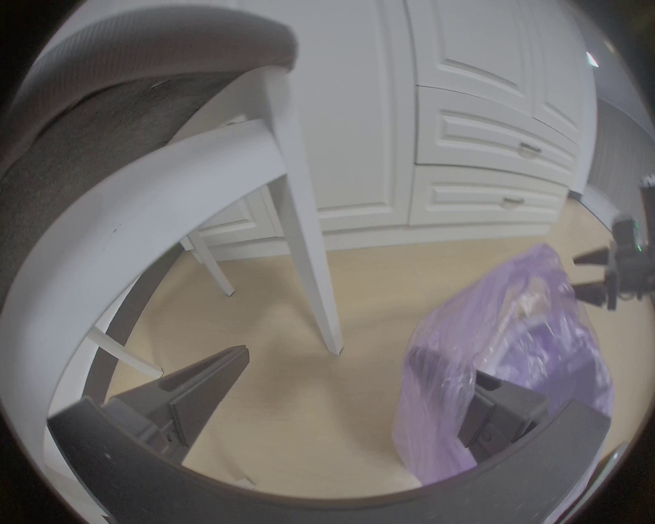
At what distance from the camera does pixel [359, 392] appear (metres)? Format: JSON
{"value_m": 0.281}
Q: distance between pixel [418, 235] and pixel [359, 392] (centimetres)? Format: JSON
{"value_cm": 47.8}
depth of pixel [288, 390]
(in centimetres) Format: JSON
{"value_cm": 29.7}
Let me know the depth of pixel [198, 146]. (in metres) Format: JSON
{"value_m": 0.059}
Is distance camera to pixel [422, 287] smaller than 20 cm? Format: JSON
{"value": false}
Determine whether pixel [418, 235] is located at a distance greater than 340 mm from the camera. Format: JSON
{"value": true}
